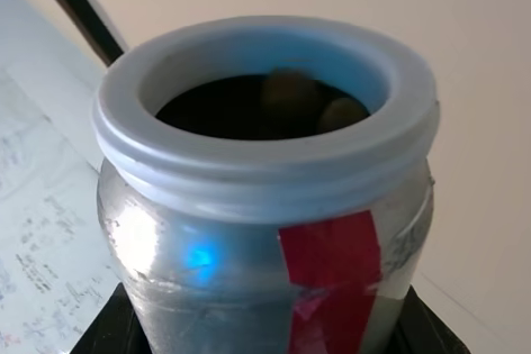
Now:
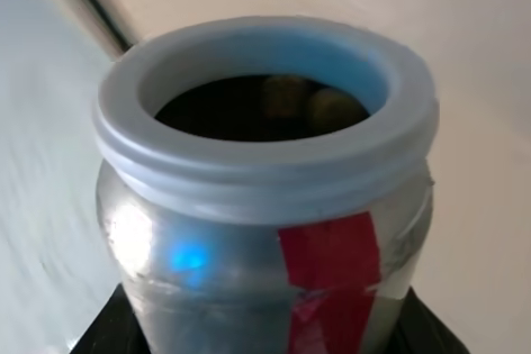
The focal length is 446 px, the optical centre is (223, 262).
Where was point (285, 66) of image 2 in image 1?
moved
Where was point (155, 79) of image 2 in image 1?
on the gripper
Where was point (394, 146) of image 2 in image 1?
on the gripper
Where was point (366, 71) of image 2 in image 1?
on the gripper
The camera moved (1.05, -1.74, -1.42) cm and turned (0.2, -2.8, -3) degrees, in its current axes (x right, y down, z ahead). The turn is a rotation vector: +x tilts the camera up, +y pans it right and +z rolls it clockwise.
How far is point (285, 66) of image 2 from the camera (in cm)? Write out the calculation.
Same point in image 1: it moved, so can't triangulate
Depth by eye ≈ 7.7 cm
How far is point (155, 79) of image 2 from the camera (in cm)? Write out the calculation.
Same point in image 1: it moves with the camera, so can't triangulate
Depth by eye ≈ 7.2 cm
